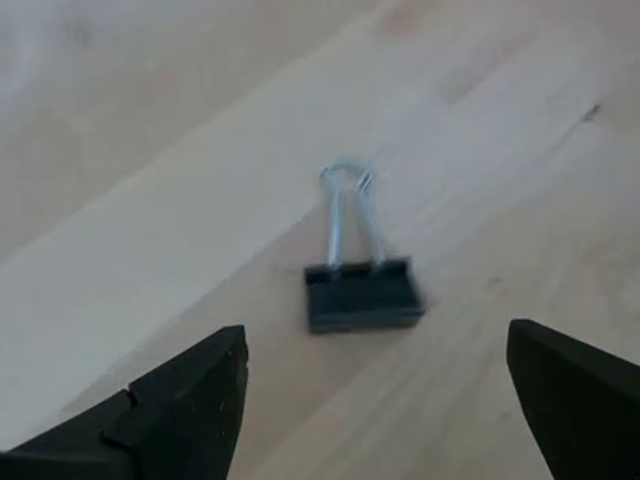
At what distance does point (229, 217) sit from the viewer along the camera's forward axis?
0.16 metres

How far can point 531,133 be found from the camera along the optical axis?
0.567 feet

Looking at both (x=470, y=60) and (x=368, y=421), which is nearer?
(x=368, y=421)

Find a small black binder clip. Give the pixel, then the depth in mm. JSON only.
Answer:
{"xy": [361, 293], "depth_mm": 145}

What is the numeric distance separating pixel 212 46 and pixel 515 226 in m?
0.12

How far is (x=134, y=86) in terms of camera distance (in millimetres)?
168

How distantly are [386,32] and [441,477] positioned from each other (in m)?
0.15

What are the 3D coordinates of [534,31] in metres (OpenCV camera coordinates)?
(0.081, -0.079, 0.185)

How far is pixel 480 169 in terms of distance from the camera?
168 mm

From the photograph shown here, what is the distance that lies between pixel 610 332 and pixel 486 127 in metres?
0.08

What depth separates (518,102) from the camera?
0.577ft

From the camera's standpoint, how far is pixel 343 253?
0.513 ft

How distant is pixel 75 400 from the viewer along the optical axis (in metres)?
0.14

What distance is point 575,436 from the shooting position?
80 millimetres

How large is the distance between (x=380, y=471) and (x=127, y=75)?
15.0 centimetres

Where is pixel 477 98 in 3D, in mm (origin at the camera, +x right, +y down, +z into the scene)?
(56, -50, 175)

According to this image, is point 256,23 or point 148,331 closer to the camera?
point 148,331

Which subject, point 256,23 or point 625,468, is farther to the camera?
point 256,23
